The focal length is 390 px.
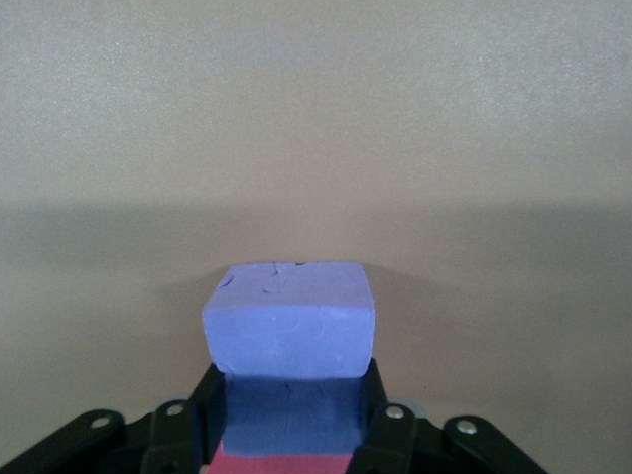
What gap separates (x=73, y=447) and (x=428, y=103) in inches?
6.72

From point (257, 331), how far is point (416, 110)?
0.114m

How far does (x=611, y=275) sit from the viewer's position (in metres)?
0.183

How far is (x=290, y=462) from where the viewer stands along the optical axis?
0.570 ft

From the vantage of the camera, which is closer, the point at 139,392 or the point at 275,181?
the point at 275,181

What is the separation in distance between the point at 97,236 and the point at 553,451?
25.8 centimetres

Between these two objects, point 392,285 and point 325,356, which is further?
point 392,285

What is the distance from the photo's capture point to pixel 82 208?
182 mm

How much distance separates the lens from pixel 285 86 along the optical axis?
0.168 metres

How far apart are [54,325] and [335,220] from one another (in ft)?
0.494

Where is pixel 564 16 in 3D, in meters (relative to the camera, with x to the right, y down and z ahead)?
(0.103, -0.091, 0.160)

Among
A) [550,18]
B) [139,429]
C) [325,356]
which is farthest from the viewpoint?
[550,18]

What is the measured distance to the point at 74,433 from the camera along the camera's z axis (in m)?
0.102

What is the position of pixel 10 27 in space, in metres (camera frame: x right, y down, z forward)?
(-0.129, -0.088, 0.166)

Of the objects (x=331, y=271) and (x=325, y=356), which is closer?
(x=325, y=356)

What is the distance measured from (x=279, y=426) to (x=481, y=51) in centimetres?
16.9

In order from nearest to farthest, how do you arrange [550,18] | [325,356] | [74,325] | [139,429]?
[139,429], [325,356], [550,18], [74,325]

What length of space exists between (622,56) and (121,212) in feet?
0.752

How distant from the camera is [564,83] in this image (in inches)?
6.50

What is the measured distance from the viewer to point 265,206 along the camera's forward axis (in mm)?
179

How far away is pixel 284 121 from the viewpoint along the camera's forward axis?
17.1 cm

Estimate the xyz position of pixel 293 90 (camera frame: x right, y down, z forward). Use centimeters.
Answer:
(-1.0, -6.3, 16.8)

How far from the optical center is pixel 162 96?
0.171 m
